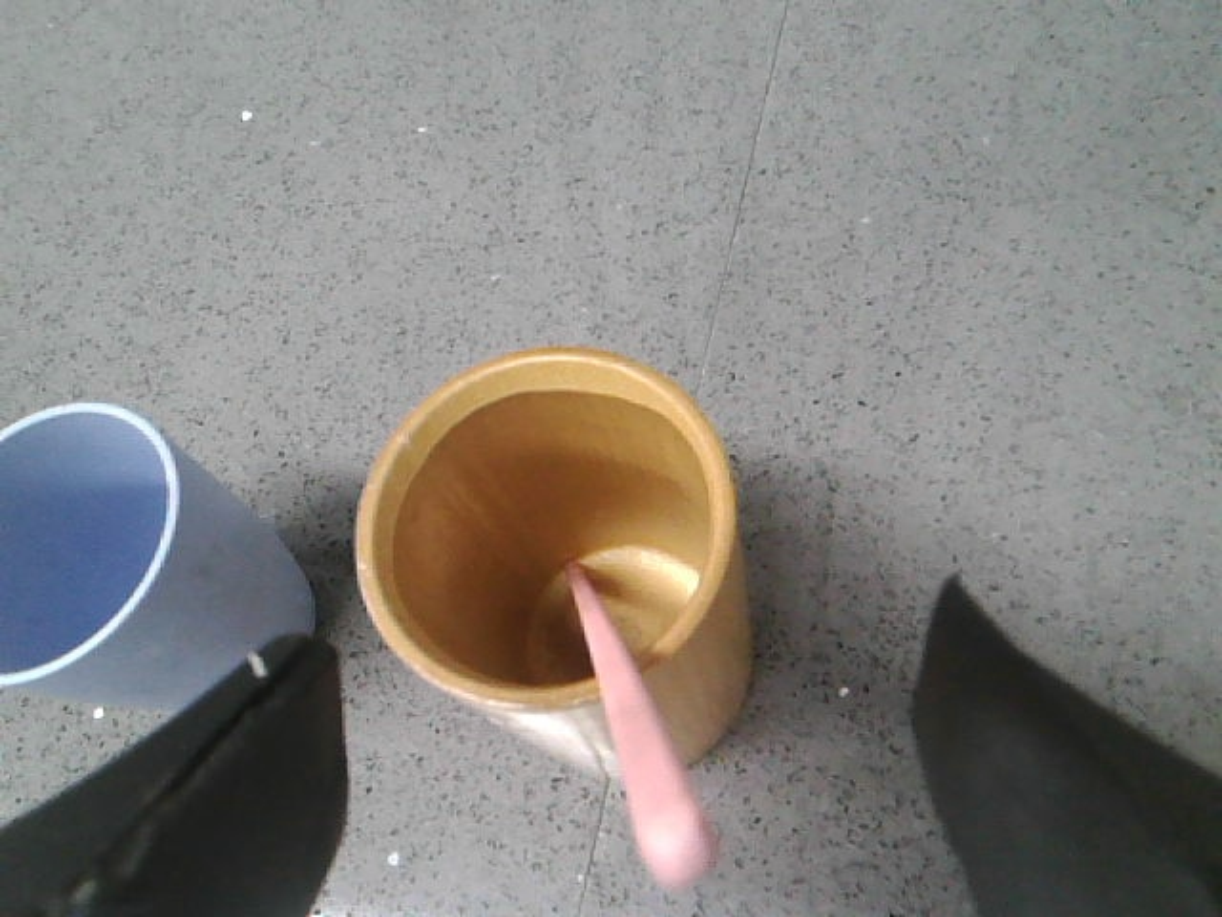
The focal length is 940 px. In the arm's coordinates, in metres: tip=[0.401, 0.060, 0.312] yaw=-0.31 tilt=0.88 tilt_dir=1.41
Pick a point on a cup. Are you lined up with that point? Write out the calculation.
Cup: at (554, 457)
Spot straight below the gripper: (652, 724)
Error right in the picture ≈ -0.038 m
Error up in the picture ≈ 0.089 m
Picture right, in the arm's axes = (cos(yaw), sin(yaw)) = (cos(-0.31), sin(-0.31)) = (0.952, -0.305)
Picture up, in the arm's axes = (-sin(yaw), cos(yaw)) = (0.305, 0.952)
Move = error right × picture right + error up × picture up = -0.038 × (0.952, -0.305) + 0.089 × (0.305, 0.952) = (-0.009, 0.096) m
Target = tip + move = (0.401, 0.060) + (-0.009, 0.096) = (0.392, 0.156) m
Distance to move = √((-0.009)² + 0.096²) = 0.096 m
Lined up (within 0.02 m)? 0.096 ≥ 0.02, so no
